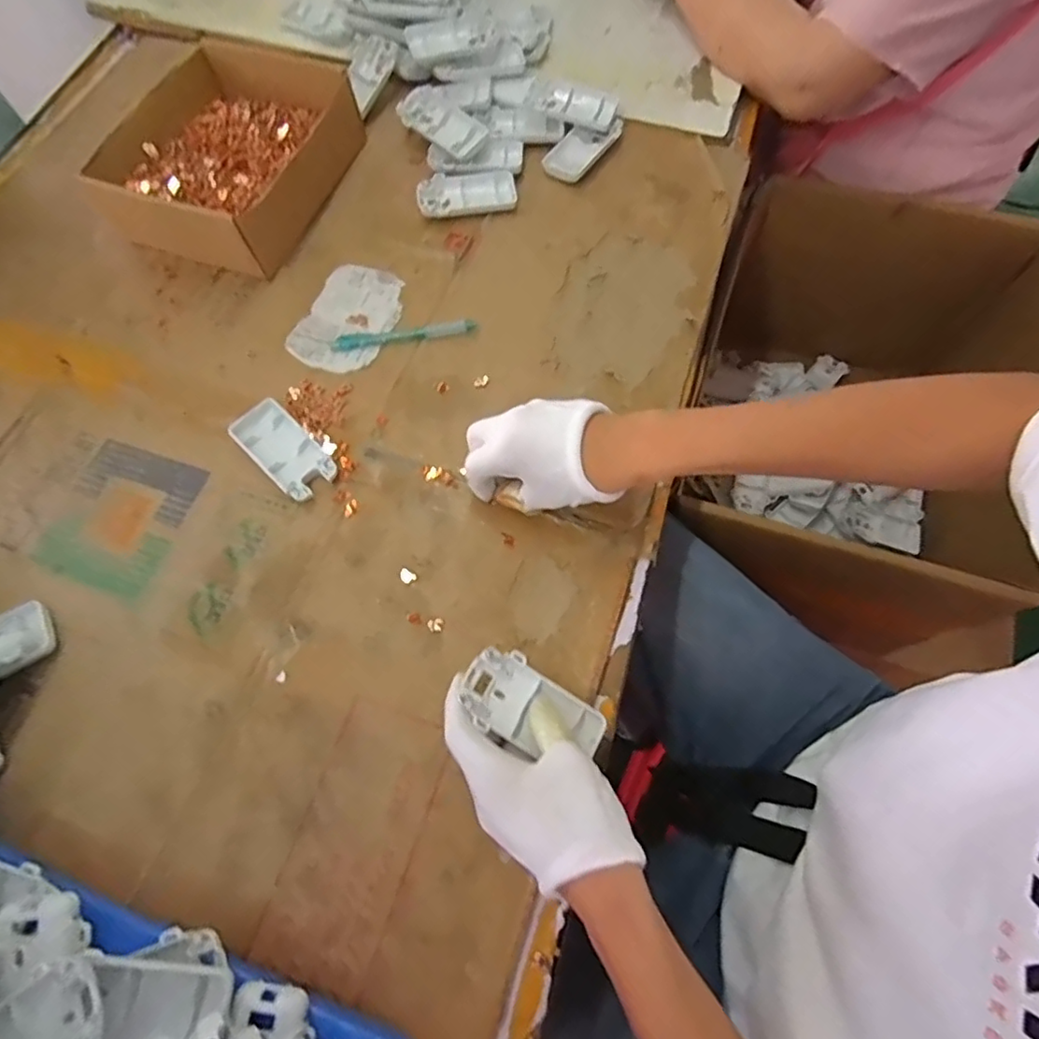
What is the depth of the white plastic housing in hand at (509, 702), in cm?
38.6
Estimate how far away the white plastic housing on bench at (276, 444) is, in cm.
48.8
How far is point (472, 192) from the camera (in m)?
0.591
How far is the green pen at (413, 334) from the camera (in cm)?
53.4
